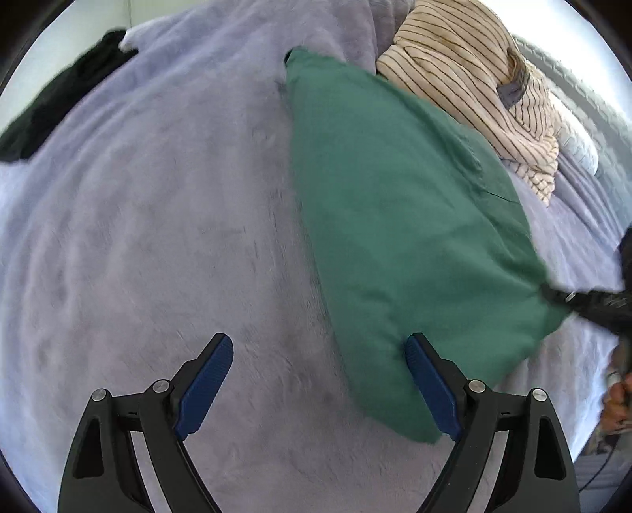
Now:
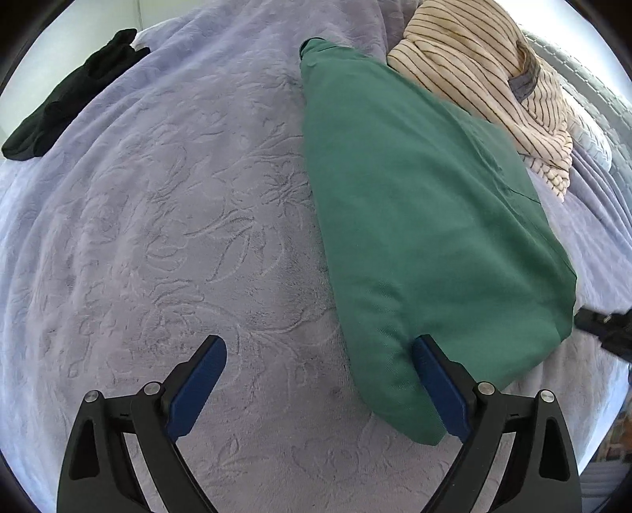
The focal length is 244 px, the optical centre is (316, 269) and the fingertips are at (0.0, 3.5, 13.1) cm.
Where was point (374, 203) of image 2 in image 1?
[362, 213]
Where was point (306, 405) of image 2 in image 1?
[302, 412]
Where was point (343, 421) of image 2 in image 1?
[338, 426]
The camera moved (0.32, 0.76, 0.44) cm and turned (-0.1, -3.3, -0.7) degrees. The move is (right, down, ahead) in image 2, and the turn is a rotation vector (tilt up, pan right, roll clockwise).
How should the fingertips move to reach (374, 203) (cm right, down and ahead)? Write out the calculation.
Same point in image 1: (362, 213)
Lens distortion: too large to triangulate
Depth: about 12.7 cm
Right of the camera: about 3.2 cm
Down from the camera: about -3.6 cm
From the fingertips = (right, down, depth) - fingertips = (3.2, -3.6, 12.7) - (0.0, 3.5, 13.1) = (3.2, -7.1, -0.4) cm
Would closing now pinch that exact spot? no
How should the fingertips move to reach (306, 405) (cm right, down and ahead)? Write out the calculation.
Same point in image 1: (302, 412)
Lens distortion: too large to triangulate
Depth: about 11.4 cm
Right of the camera: about -0.5 cm
Down from the camera: about 7.2 cm
From the fingertips = (right, down, depth) - fingertips = (-0.5, 7.2, 11.4) - (0.0, 3.5, 13.1) = (-0.5, 3.7, -1.7) cm
Would closing now pinch that exact spot? no
